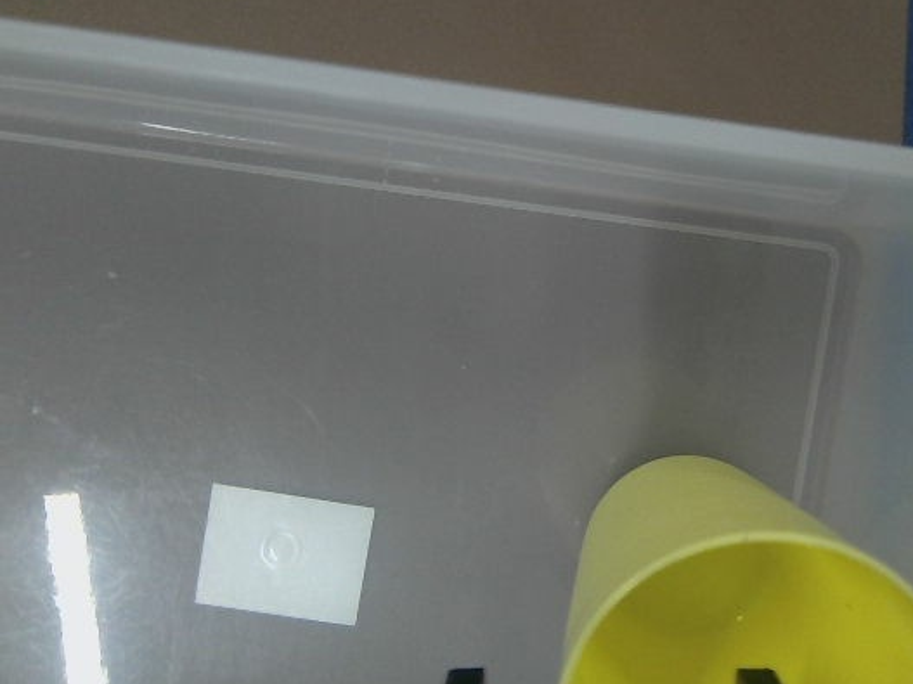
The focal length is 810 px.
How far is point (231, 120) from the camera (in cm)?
21.3
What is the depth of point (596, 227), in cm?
22.0
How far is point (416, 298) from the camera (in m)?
0.220
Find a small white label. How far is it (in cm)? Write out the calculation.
Location: (283, 553)
Endpoints: (205, 543), (364, 568)
Size in the image = √((364 - 205)² + (568 - 543)²) = 161 px
Actual size ≈ 4.4 cm
Depth = focal length × actual size / size in the image = 810 × 4.4 / 161 = 22.1 cm
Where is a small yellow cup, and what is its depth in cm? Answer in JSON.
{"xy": [711, 582], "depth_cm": 22.2}
